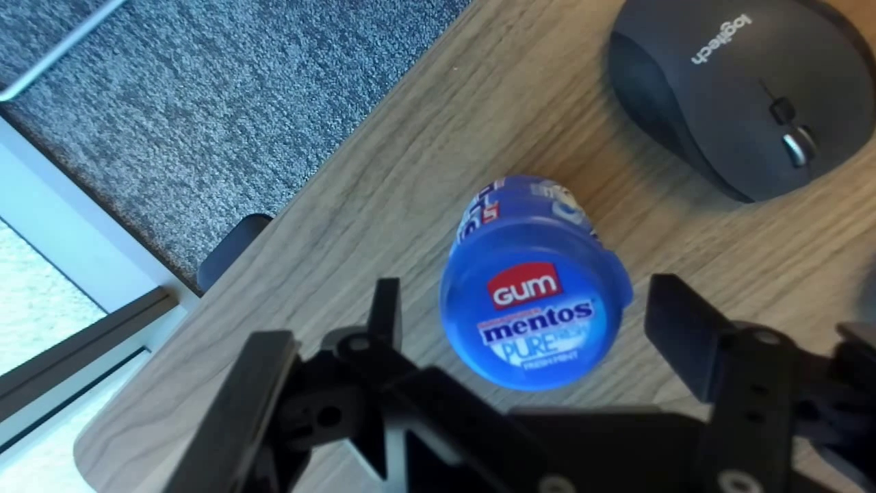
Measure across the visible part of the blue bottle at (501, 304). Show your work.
Real size ≈ 5.5 cm
Edges: (449, 343), (597, 236)
Size in pixels = √((597 - 449)² + (343 - 236)²) = 183 px
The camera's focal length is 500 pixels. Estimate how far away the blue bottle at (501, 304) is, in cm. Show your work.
Distance from the camera = focal length · real size / size in pixels = 500 · 5.5 / 183 = 15.0 cm
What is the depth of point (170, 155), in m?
1.059
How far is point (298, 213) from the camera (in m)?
0.255
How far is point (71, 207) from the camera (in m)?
1.116
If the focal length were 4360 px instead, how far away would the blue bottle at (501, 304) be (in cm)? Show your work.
Distance from the camera = focal length · real size / size in pixels = 4360 · 5.5 / 183 = 131.0 cm
